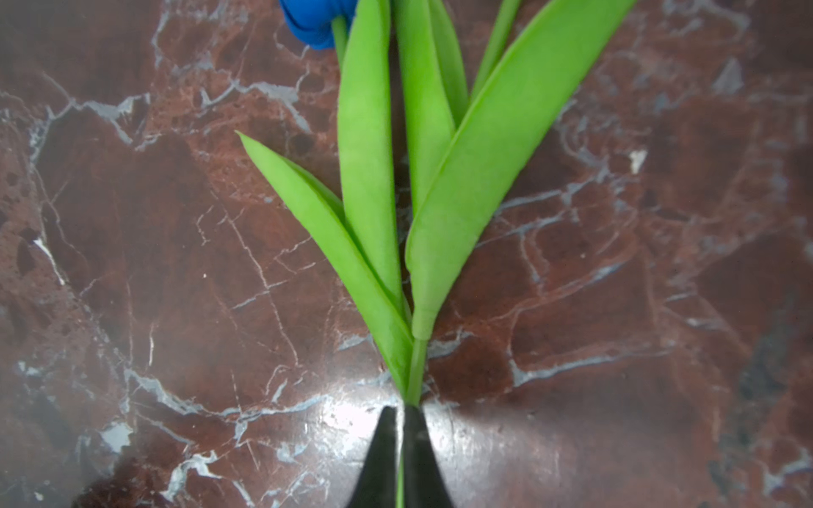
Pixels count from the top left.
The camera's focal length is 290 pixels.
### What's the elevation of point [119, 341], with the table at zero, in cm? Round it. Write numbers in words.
zero centimetres

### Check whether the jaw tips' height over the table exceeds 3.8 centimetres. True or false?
false

